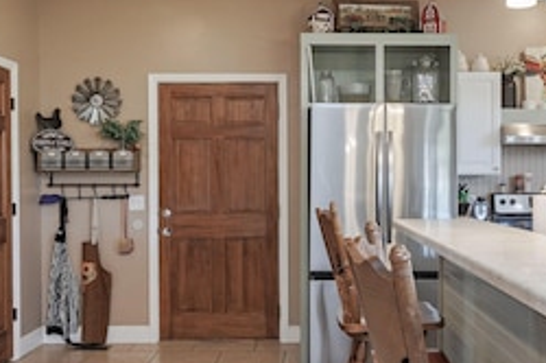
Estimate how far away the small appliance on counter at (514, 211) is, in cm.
517.6
